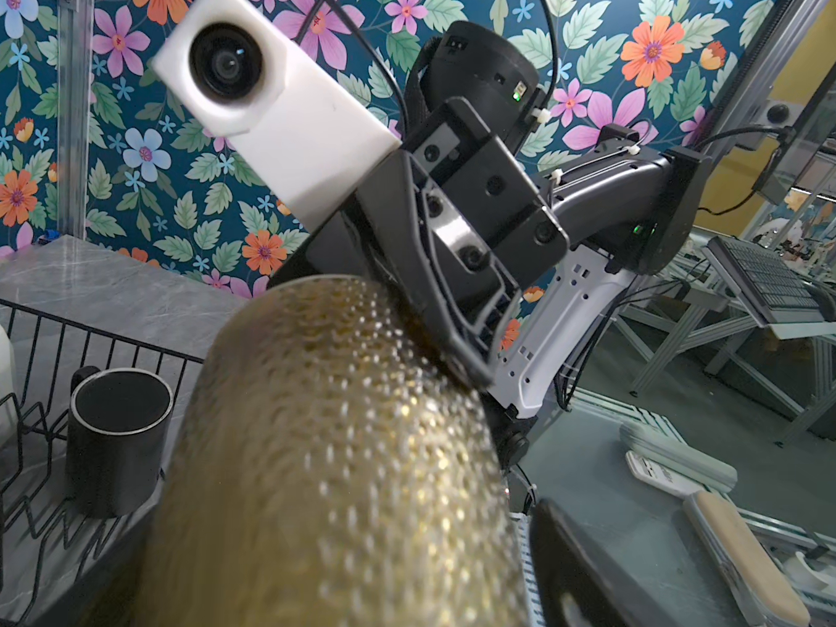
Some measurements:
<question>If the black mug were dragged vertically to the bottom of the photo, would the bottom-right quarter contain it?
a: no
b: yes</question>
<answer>a</answer>
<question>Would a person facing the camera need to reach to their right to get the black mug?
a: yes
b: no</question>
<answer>a</answer>
